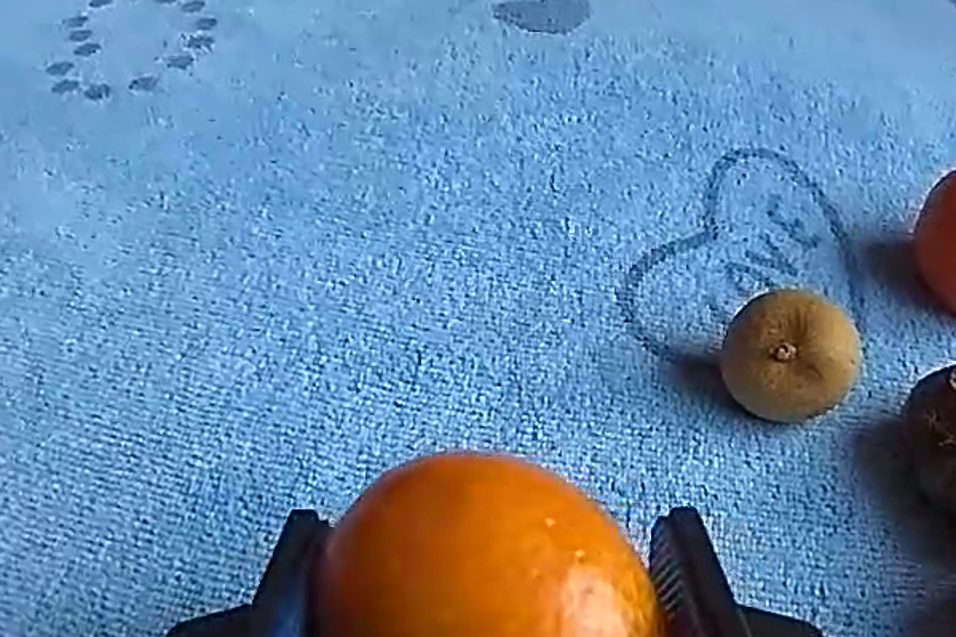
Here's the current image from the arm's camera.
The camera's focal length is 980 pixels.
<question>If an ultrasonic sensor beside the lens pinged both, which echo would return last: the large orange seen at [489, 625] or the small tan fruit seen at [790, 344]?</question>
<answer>The small tan fruit</answer>
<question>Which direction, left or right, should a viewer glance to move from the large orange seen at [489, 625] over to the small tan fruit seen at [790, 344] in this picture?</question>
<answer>Right</answer>
